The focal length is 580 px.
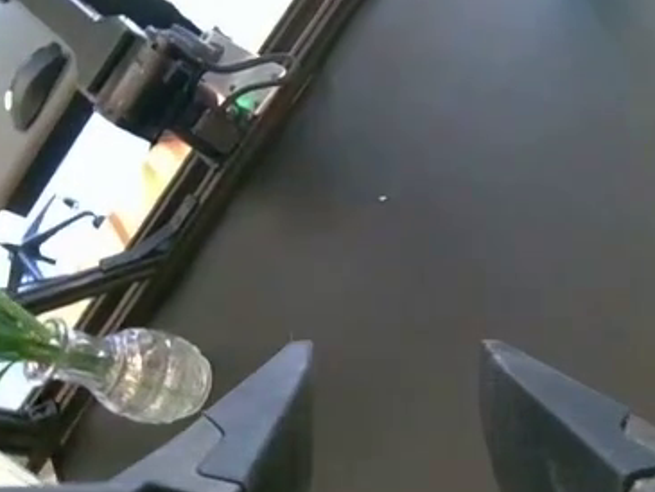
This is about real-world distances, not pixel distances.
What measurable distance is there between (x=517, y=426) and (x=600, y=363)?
249 mm

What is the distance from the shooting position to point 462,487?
324 mm

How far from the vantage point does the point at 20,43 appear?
926 millimetres

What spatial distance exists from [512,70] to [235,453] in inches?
15.79

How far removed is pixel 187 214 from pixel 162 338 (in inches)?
5.79

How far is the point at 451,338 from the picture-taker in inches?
14.27

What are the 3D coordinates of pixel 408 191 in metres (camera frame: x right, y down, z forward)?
(0.060, -0.040, 0.430)

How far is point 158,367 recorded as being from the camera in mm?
447

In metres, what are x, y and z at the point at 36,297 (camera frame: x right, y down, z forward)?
(-0.256, 0.046, 0.523)

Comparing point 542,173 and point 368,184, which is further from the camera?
point 368,184

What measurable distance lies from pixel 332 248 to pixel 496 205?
13.5 centimetres

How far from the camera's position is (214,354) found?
1.640ft

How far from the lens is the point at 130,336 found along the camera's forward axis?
451 millimetres

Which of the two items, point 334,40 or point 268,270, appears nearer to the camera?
point 268,270

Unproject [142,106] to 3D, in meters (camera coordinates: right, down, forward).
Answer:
(-0.151, -0.114, 0.487)

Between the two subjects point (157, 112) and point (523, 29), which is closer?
point (523, 29)

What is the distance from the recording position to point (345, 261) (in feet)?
1.455

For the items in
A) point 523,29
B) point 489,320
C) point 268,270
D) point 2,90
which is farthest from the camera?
point 2,90

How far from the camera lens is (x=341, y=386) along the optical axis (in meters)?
0.403

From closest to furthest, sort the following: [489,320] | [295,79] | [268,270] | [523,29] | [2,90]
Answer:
1. [489,320]
2. [523,29]
3. [268,270]
4. [295,79]
5. [2,90]

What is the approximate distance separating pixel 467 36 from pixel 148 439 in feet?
1.417

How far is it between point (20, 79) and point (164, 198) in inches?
13.94

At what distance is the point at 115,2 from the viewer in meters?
0.778
